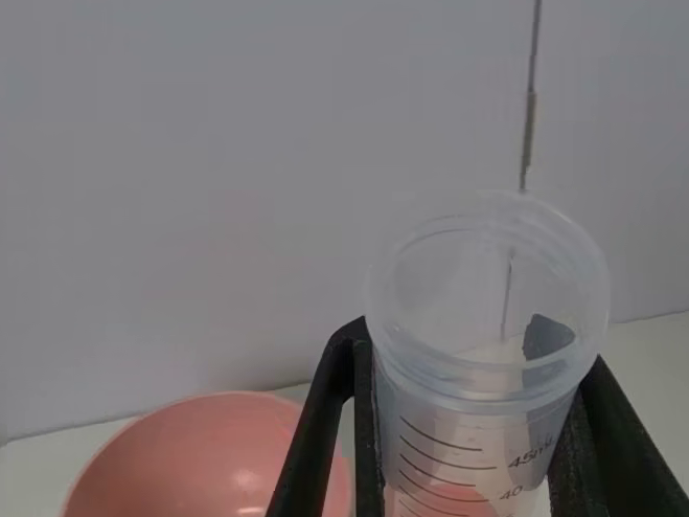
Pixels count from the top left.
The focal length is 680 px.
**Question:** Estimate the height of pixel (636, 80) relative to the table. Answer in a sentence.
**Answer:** Measured up from the table, pixel (636, 80) is at 0.199 meters.

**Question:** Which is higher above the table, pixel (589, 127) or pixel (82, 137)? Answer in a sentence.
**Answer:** The one that's higher is pixel (82, 137).

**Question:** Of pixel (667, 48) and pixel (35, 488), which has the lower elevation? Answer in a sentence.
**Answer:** Of pixel (667, 48) and pixel (35, 488), pixel (35, 488) is lower.

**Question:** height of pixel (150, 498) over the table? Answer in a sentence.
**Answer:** Relative to the table, the height of pixel (150, 498) is 0.038 meters.

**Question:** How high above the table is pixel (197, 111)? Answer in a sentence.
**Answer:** Measured up from the table, pixel (197, 111) is at 0.220 meters.

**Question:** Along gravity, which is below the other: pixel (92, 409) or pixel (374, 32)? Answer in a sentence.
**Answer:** The one that's lower is pixel (92, 409).

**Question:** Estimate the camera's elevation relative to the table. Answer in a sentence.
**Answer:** The camera is 0.376 meters above the table.

